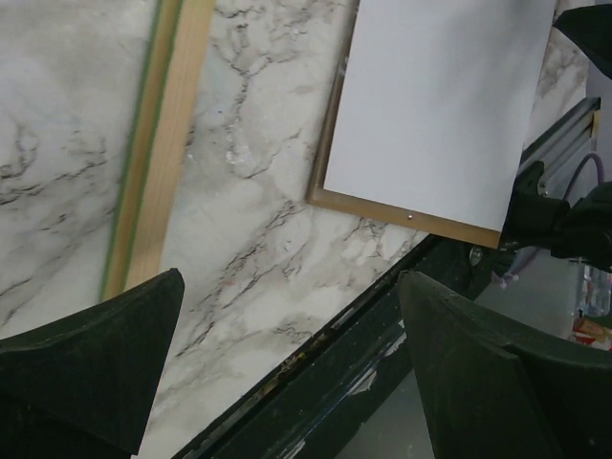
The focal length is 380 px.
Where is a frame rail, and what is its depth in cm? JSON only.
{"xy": [158, 143], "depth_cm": 17.9}
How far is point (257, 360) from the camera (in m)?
0.280
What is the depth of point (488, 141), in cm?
39.7
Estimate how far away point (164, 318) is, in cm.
13.0
